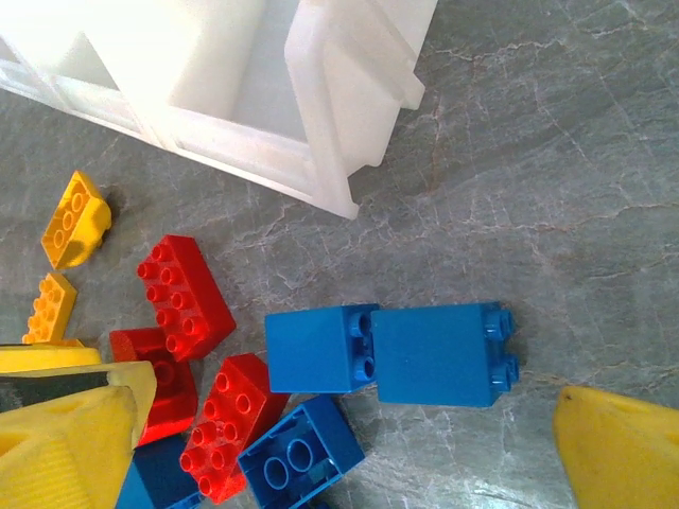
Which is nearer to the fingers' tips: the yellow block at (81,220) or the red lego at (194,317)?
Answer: red lego
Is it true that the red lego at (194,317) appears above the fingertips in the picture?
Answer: yes
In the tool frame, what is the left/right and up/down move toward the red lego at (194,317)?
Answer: left 0.078 m / down 0.053 m
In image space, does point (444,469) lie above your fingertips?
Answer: no
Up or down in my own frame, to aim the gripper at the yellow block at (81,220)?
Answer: down
